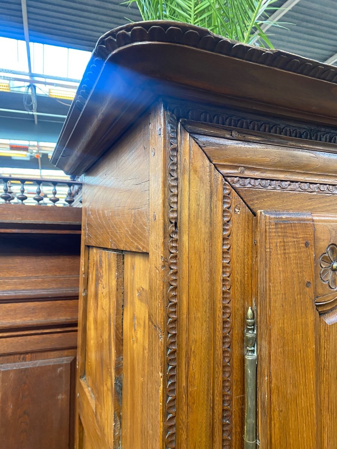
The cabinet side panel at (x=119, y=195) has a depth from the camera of 0.55 m.
